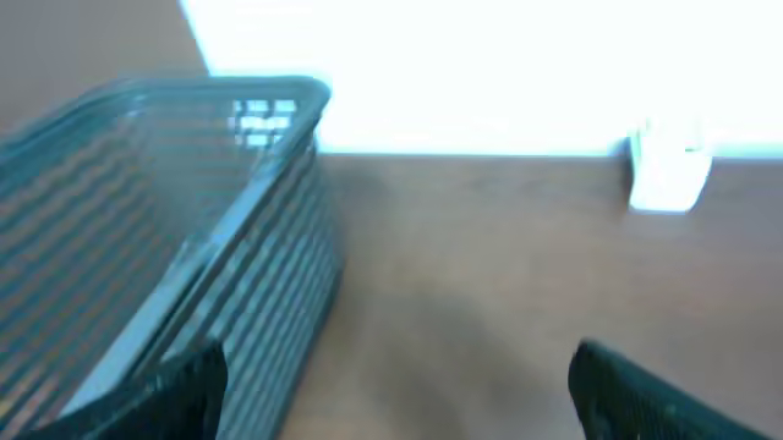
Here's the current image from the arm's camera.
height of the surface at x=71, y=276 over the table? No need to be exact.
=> 0.15 metres
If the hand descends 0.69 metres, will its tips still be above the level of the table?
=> no
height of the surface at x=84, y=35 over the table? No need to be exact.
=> 0.30 metres
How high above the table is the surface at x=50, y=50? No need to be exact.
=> 0.30 metres
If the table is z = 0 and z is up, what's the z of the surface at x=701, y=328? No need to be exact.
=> 0.00 metres
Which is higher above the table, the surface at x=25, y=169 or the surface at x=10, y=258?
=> the surface at x=25, y=169
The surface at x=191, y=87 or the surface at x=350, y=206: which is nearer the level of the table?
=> the surface at x=350, y=206
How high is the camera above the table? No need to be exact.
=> 0.43 metres
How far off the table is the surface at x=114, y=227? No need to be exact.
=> 0.15 metres
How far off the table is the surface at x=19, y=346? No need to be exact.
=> 0.13 metres
